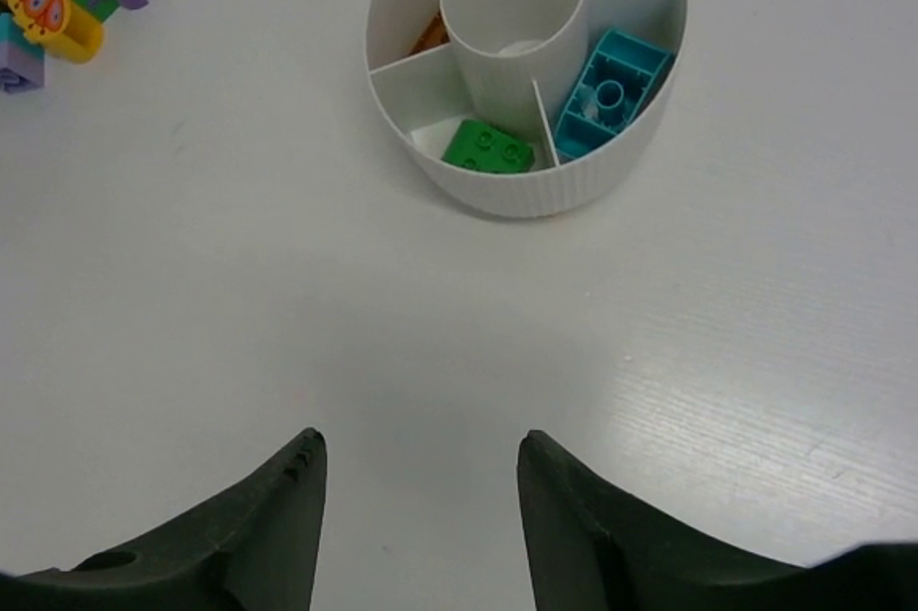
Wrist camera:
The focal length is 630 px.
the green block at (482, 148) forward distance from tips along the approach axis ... 21.3 centimetres.
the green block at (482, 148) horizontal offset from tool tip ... Right 3.2 centimetres.
